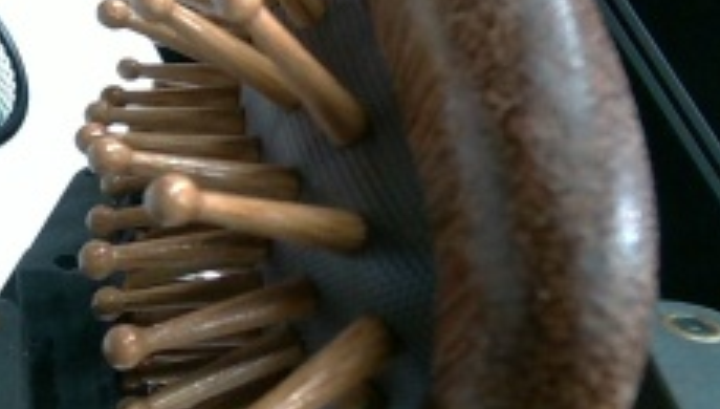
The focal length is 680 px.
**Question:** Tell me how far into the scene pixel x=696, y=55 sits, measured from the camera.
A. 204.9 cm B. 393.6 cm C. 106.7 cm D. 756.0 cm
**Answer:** C.

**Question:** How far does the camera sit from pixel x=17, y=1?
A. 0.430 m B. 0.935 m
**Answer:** A.

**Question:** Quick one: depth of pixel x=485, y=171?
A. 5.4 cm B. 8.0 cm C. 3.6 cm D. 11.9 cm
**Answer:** A.

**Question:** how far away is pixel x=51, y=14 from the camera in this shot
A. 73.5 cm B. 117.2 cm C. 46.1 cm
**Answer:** C.

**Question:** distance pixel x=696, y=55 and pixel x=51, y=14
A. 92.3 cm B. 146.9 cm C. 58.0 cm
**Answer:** A.

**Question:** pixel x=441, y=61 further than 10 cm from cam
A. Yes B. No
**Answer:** B.

